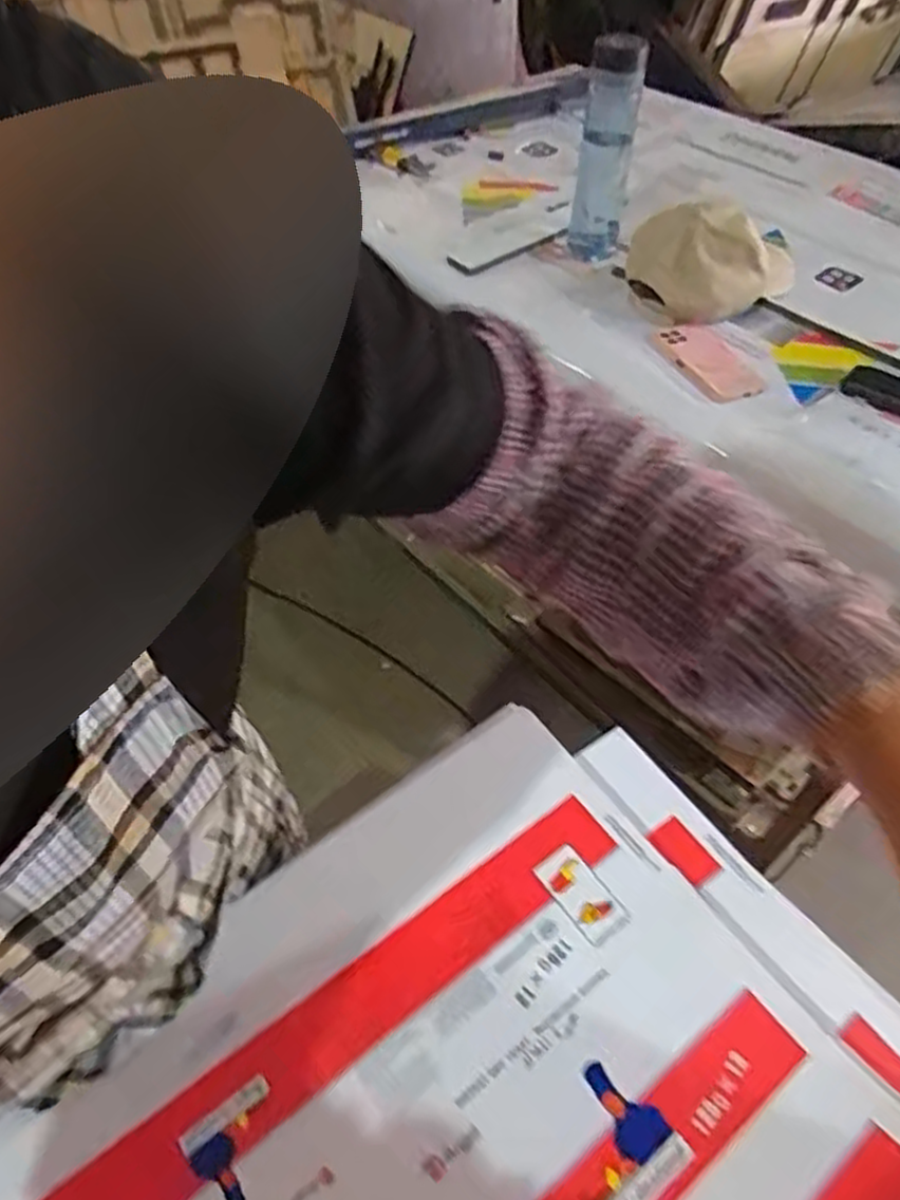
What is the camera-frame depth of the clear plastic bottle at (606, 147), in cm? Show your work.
Edge pixels: (622, 33), (592, 263)
Physical span across the line of sight ≈ 34.4 cm
Apparent span = √((622 − 592)² + (263 − 33)²) = 232 px
Focal length ≈ 750 px
Depth = focal length × physical span / apparent span = 750 × 34.4 / 232 = 111.2 cm
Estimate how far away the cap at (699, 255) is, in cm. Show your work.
Edge pixels: (624, 264), (794, 265)
Physical span across the line of sight ≈ 23.7 cm
Apparent span = √((794 − 624)² + (265 − 264)²) = 170 px
Depth = focal length × physical span / apparent span = 750 × 23.7 / 170 = 104.6 cm
